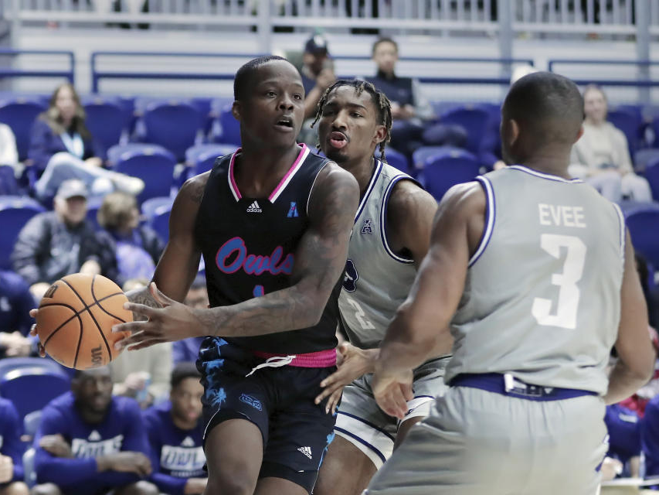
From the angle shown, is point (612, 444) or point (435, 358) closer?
point (435, 358)

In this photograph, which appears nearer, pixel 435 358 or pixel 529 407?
pixel 529 407

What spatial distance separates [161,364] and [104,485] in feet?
7.70

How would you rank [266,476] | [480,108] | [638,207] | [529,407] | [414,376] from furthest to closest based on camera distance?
[480,108] > [638,207] > [414,376] > [266,476] > [529,407]

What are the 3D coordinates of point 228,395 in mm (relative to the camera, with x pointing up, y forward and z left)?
(-519, 7111, 355)

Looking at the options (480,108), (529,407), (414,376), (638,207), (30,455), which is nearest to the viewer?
(529,407)

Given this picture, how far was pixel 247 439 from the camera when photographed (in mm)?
6810

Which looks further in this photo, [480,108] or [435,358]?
[480,108]

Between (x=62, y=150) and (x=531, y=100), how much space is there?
14.0 meters

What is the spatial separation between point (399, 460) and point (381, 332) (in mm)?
2556

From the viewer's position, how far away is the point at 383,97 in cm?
895

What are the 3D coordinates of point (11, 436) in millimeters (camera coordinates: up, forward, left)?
(-1253, 13447, 2106)

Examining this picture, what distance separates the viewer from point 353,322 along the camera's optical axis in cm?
852

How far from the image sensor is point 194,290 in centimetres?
1552

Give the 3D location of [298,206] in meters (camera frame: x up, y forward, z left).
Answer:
(0.15, 7.31, 0.11)

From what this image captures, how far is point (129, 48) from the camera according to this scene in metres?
26.2

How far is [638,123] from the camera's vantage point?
24.8m

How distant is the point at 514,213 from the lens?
577cm

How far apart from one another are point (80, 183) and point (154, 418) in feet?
12.7

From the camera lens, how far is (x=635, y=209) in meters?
19.5

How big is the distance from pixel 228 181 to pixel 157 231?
36.0ft

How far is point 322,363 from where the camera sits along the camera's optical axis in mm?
7508

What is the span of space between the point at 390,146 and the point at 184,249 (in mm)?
14333
